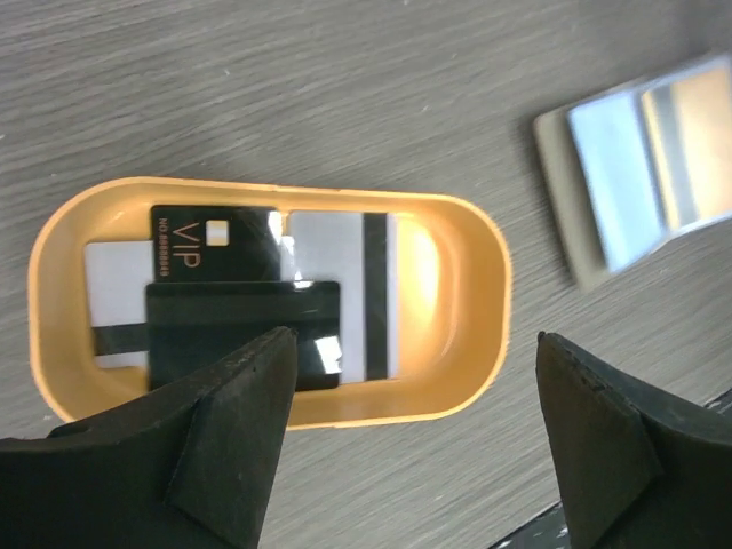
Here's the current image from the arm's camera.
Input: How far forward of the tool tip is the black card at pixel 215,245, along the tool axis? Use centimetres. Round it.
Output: 7
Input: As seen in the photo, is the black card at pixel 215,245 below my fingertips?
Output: no
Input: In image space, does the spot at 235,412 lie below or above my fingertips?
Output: below
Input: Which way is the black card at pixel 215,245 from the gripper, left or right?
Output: left
